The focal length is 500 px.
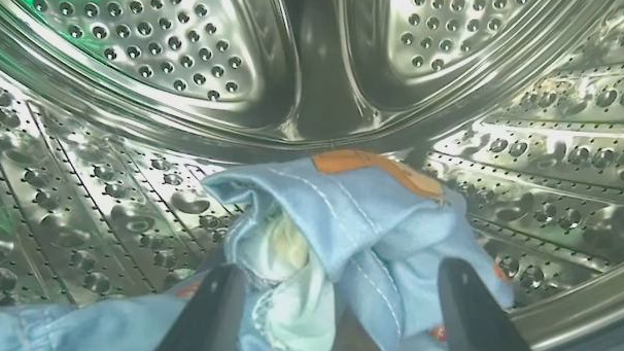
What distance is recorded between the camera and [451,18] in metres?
0.390

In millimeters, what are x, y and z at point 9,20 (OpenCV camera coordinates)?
(-206, -106, 368)

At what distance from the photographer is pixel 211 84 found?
1.367 feet

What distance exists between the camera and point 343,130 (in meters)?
0.431

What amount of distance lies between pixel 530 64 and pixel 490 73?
0.031 m

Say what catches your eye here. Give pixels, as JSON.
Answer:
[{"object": "clothes", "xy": [365, 216]}]

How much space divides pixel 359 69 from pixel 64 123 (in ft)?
0.716

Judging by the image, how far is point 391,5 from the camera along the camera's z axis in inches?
14.93

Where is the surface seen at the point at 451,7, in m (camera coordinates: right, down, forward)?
(0.106, -0.127, 0.387)

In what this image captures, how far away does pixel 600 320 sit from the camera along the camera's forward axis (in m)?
0.146

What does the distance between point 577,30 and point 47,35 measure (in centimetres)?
38.2

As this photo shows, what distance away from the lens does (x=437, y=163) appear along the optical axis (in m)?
0.393

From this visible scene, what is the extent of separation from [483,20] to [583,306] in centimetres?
28.8

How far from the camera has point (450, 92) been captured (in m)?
0.415

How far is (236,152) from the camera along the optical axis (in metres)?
0.414
